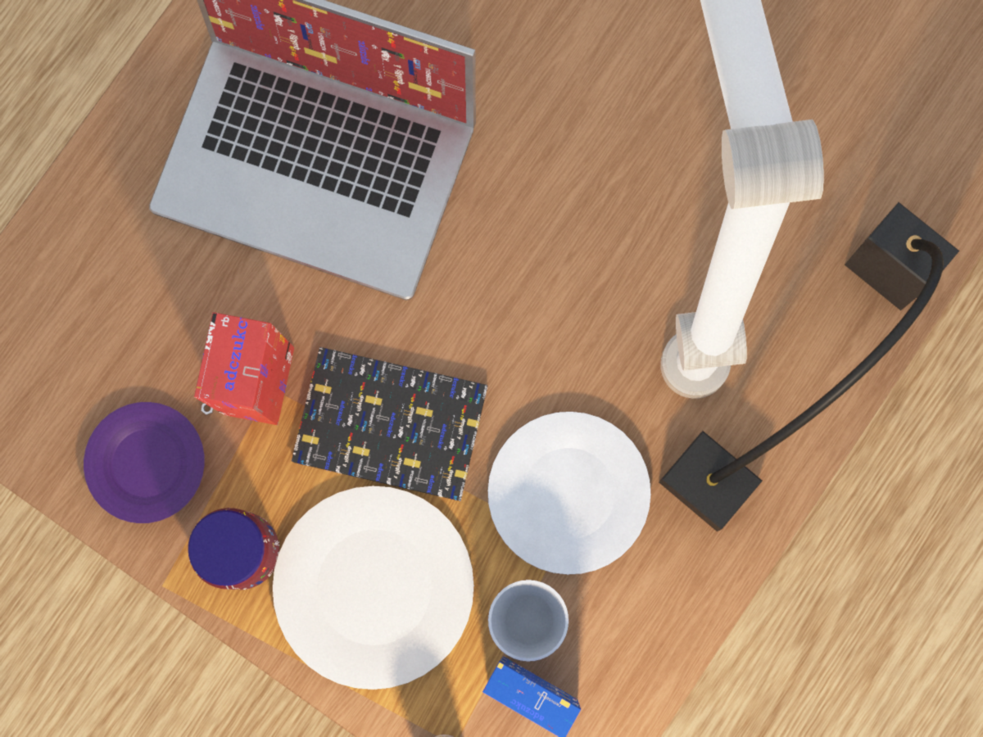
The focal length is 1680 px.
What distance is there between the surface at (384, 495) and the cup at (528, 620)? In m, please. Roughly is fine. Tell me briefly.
0.2 m
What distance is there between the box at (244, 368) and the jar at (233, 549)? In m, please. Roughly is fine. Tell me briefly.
0.2 m
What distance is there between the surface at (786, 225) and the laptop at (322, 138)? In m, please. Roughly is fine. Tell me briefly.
0.6 m
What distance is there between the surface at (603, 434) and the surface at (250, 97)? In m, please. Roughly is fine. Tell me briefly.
0.6 m
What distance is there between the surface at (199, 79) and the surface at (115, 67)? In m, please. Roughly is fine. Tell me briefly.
0.8 m
